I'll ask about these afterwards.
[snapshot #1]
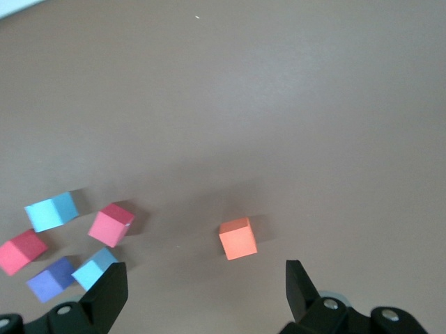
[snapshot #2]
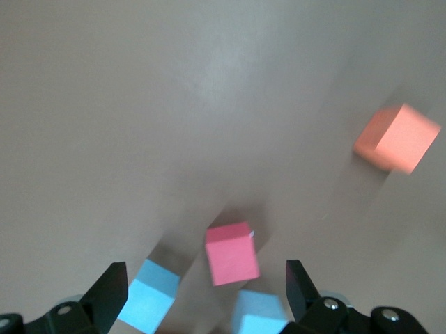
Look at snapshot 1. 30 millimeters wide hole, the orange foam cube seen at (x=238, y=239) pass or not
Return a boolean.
False
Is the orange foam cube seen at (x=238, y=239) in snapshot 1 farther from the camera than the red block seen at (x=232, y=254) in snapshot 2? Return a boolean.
True
